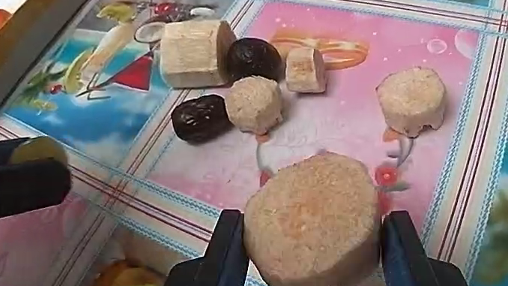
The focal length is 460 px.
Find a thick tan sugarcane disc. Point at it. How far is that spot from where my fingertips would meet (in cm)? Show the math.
Where the fingertips would meet: pixel (313, 230), depth ≈ 12.9 cm
Thick tan sugarcane disc: pixel (314, 237), depth ≈ 10.5 cm
Forward = object depth - fingertip depth = 10.5 - 12.9 = -2.4 cm
Right of the fingertips ≈ 0.0 cm
Down from the fingertips ≈ -0.5 cm
Distance = √(forward² + right² + down²) = √((-2.4)² + 0.0² + (-0.5)²) = 2.5 cm
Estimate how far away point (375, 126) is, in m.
0.19
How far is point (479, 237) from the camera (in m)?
0.15
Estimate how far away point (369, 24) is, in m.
0.23
